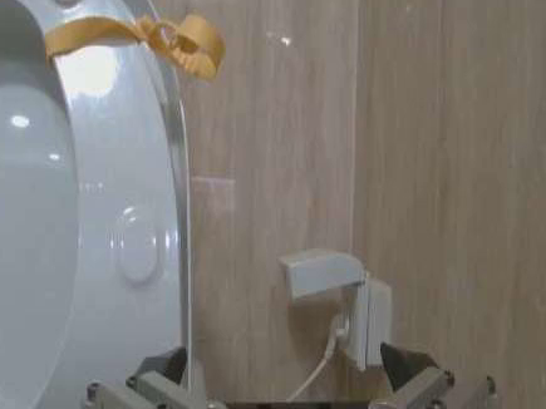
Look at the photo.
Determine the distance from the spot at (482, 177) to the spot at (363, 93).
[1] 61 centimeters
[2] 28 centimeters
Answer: 2
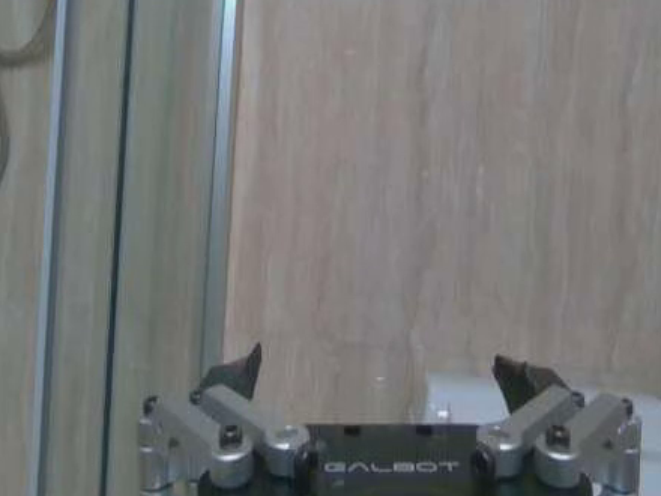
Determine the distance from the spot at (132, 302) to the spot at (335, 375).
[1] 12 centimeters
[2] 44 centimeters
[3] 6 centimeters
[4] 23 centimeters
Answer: 2
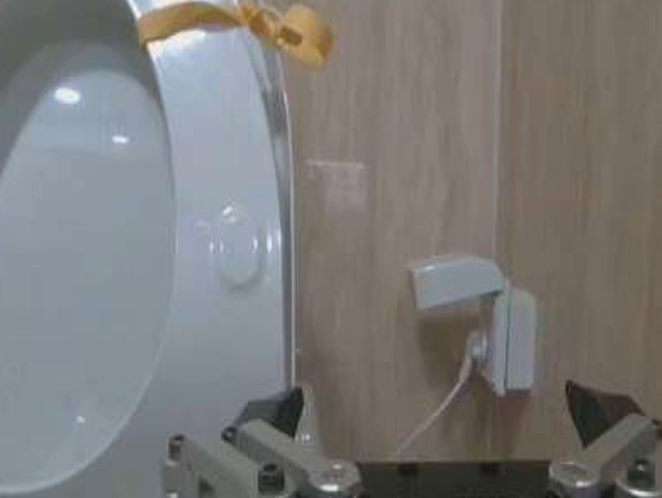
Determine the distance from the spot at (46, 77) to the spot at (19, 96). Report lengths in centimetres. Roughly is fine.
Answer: 2 centimeters
